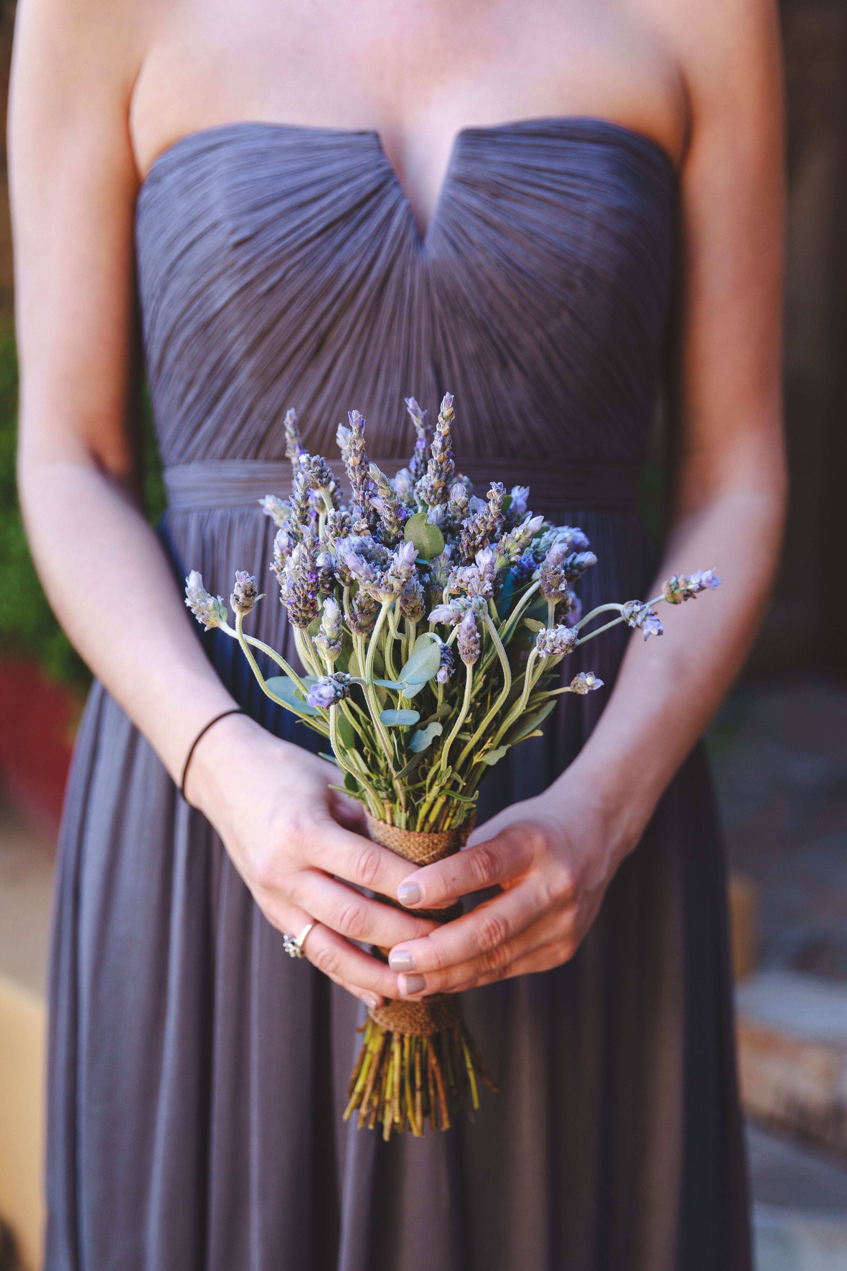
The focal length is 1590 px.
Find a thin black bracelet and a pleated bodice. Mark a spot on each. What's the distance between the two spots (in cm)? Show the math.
Thin black bracelet: at (198, 737), depth ≈ 80.8 cm
Pleated bodice: at (399, 300), depth ≈ 86.8 cm
Gap across the image ≈ 25.5 cm
Depth gap = 86.8 - 80.8 = 6.0 cm
Straight-line distance = √(gap across the image² + depth gap²) = √(25.5² + 6.0²) = 26.2 cm
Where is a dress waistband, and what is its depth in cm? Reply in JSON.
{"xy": [513, 473], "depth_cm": 89.5}
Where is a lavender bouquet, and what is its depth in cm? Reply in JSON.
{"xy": [419, 679], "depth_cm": 66.4}
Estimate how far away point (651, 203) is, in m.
0.908
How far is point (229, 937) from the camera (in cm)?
88.7
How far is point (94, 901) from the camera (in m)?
0.943
